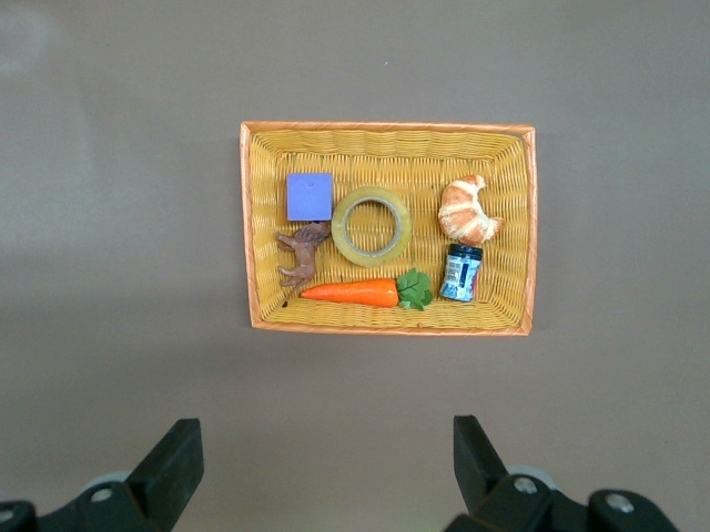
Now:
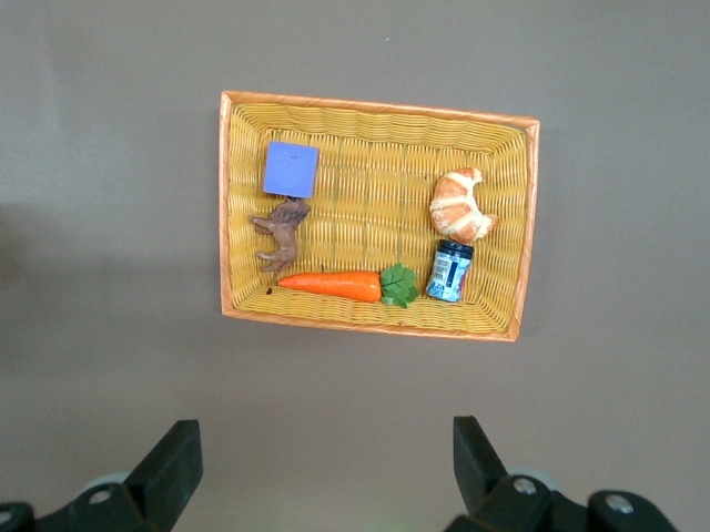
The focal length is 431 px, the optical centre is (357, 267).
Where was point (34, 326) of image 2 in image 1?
[78, 350]
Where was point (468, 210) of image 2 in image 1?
[474, 214]
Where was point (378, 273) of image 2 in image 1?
[394, 279]
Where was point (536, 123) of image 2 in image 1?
[531, 129]
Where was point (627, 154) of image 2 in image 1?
[620, 151]
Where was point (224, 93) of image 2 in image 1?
[243, 124]
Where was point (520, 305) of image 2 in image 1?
[531, 300]
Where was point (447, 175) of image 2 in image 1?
[452, 183]
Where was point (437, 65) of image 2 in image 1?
[435, 84]
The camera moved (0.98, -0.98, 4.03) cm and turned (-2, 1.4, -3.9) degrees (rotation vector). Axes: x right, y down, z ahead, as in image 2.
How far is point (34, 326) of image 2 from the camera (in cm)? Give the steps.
Match in image 1: (78, 350)
Lens distortion: small
Without the rotation = (78, 350) rotated by (2, -1.4, 3.9) degrees = (60, 316)
Shift in x = 60 − 34 = 26 px
Pixels from centre = 60 − 357 = -297 px
Depth = (focal length × move right − pixels from centre × move ahead) / shift = (431 × 0.98 − (-297) × 4.03) / 26 = (422.38 − (-1196.91)) / 26 = 1619.29 / 26 = 62.3 cm
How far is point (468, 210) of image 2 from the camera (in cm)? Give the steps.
Match in image 1: (474, 214)
Lens distortion: small
Without the rotation = (474, 214) rotated by (2, -1.4, 3.9) degrees = (467, 207)
Shift in y = 207 − 210 = -3 px, too small to triangulate
Depth ≈ 55.7 cm
